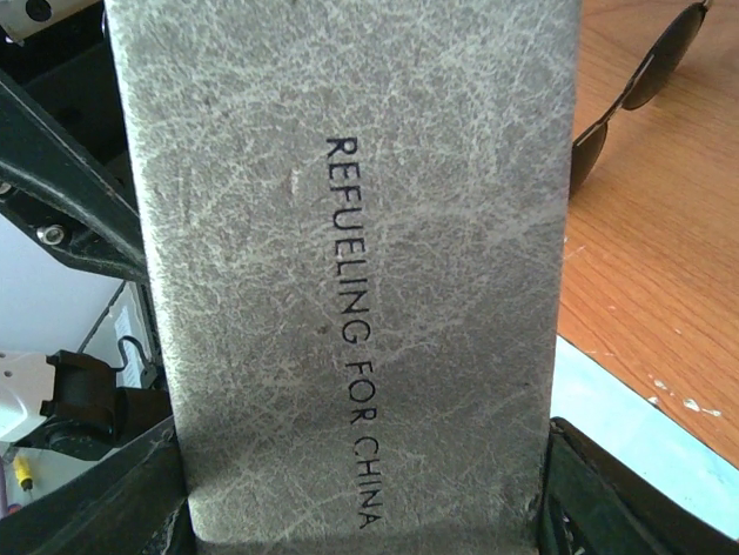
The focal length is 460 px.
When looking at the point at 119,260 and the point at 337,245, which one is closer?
the point at 337,245

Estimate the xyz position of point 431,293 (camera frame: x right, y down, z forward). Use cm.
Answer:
(1.0, 0.3, 7.4)

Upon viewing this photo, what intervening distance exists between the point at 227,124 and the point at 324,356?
0.038 metres

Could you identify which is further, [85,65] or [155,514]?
[85,65]

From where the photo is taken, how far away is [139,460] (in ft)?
0.233

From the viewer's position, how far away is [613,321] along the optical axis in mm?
262

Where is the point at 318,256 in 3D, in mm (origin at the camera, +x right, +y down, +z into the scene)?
(-8, -3, 70)

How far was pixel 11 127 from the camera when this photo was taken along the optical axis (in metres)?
0.093

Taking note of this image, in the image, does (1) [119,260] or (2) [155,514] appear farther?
(1) [119,260]

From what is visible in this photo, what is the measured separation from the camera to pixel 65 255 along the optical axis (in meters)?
0.133

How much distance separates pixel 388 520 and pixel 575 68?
81mm

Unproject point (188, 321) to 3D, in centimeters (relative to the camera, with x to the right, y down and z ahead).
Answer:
(-2.8, 0.7, 7.1)

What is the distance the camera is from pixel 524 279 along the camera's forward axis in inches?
2.93

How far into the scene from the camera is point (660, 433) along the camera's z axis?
0.233 metres

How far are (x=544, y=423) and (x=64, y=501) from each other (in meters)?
0.074

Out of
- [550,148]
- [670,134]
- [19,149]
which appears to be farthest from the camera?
[670,134]

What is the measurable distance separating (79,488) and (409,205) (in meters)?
0.061

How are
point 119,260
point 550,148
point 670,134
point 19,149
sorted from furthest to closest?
point 670,134 > point 119,260 > point 19,149 > point 550,148

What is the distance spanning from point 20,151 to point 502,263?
0.320 feet

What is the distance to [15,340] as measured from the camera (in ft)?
2.335

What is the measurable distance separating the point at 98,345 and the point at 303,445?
0.777 metres

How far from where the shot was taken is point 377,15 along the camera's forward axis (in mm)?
61

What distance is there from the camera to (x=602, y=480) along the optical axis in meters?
0.071
